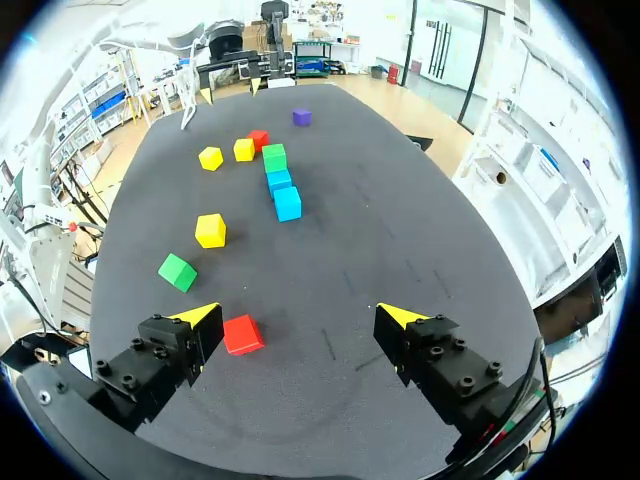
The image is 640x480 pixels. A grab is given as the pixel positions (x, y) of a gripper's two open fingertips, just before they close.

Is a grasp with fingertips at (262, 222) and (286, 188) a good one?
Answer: No

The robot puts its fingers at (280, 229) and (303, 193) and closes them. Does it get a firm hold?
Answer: Yes

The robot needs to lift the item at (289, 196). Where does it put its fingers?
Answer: [[268, 213], [306, 204]]

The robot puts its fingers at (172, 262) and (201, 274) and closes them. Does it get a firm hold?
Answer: Yes

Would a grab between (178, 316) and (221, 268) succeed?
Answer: No

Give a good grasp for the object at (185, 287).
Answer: [[162, 300], [199, 252]]

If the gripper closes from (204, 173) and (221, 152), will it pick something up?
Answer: Yes

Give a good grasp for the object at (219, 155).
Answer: [[199, 166], [225, 157]]

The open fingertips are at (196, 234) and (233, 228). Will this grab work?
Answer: Yes

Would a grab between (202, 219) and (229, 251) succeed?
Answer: Yes

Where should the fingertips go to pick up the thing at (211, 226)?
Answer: [[187, 239], [240, 242]]

